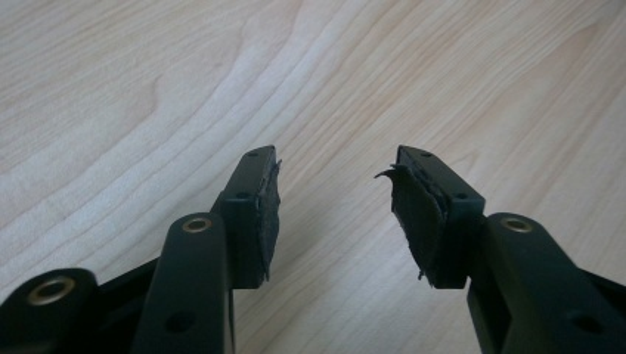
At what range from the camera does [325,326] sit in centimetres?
13.4

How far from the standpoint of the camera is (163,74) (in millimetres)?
153

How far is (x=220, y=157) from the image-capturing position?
5.78 inches

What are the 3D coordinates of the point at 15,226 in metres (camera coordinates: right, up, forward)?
(-0.117, -0.019, 0.125)

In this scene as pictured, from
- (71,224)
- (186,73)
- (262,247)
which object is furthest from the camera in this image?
(186,73)

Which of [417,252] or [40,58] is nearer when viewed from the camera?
[417,252]

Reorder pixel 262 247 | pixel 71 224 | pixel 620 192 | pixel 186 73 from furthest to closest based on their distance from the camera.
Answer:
pixel 620 192
pixel 186 73
pixel 71 224
pixel 262 247

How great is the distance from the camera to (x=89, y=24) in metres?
0.154

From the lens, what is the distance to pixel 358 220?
0.150 meters

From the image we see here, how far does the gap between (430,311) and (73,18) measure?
21.7 centimetres

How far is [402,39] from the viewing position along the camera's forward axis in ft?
0.603

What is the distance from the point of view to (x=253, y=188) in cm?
8.2

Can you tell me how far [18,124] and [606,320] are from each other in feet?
0.645

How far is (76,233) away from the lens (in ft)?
0.420

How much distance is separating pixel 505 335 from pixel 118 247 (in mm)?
135

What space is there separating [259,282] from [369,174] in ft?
0.294

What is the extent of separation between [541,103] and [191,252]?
8.25 inches

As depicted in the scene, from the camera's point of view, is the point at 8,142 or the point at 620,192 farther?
the point at 620,192

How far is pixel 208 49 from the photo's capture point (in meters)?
0.161

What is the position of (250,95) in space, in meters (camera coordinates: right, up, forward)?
(-0.031, 0.041, 0.158)

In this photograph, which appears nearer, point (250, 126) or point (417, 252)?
point (417, 252)

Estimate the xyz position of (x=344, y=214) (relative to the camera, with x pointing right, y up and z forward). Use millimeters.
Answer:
(15, -17, 149)
